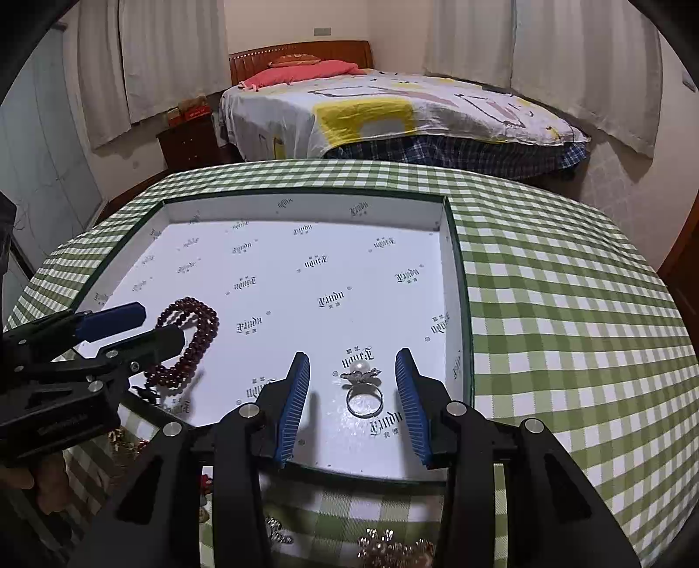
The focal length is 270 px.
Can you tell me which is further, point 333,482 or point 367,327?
point 367,327

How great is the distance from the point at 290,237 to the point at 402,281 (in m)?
0.111

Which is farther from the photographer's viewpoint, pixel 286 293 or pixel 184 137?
pixel 184 137

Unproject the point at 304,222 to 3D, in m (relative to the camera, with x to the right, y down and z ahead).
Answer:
(-0.047, -0.068, 0.251)

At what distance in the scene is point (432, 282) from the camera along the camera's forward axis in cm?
19.2

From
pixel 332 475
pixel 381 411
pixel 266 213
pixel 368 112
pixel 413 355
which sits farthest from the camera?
pixel 368 112

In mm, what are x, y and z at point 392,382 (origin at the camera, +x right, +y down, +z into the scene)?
(22, 50, 144)

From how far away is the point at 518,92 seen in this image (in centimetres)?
100.4

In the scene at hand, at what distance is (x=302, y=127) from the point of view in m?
0.428

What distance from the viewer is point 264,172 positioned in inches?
15.85

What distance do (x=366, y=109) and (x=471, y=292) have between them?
42.7 centimetres

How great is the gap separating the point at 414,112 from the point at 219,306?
52.8 cm

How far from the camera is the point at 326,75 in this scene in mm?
1498

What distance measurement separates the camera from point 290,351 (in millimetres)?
159

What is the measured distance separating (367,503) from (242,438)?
0.264 ft

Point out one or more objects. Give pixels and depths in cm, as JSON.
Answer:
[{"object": "green checked table", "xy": [568, 327], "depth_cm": 15.8}, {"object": "pearl", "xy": [363, 388], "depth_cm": 14.1}]

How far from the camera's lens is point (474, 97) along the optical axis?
2.353ft

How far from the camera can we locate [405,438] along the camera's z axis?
0.397 ft
